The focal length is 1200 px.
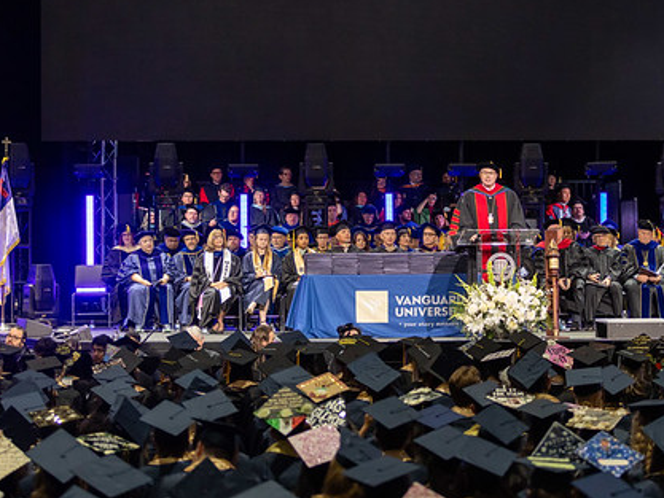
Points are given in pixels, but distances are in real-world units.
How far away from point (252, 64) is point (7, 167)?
9.52 feet

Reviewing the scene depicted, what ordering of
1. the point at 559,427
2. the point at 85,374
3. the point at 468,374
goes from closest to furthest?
1. the point at 559,427
2. the point at 468,374
3. the point at 85,374

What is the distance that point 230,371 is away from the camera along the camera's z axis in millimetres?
7083

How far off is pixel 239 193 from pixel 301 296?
383 centimetres

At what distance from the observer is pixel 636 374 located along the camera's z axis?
6.72 m

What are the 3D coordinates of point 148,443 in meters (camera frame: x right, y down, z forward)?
(-0.78, 0.83, 5.29)

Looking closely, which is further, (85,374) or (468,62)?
(468,62)

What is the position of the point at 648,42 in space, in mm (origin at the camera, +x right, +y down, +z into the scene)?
(3481, -2275, 12938)

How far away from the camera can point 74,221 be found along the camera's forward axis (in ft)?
49.3

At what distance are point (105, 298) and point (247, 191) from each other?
219 centimetres

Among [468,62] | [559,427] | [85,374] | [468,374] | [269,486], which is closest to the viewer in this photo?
[269,486]

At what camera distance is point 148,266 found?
12728mm

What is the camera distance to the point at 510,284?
31.6 ft

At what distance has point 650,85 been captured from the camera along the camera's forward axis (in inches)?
510

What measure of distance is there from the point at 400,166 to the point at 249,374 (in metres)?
7.48

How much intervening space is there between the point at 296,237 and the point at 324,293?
2654mm

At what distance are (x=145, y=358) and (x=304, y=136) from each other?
627cm

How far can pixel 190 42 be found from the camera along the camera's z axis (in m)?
13.2

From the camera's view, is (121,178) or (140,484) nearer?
(140,484)

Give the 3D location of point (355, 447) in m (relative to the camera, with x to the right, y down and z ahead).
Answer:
(0.09, 0.71, 4.36)

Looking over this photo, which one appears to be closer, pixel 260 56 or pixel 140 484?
pixel 140 484

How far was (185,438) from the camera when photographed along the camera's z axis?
5134mm

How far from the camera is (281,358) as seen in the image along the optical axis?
268 inches
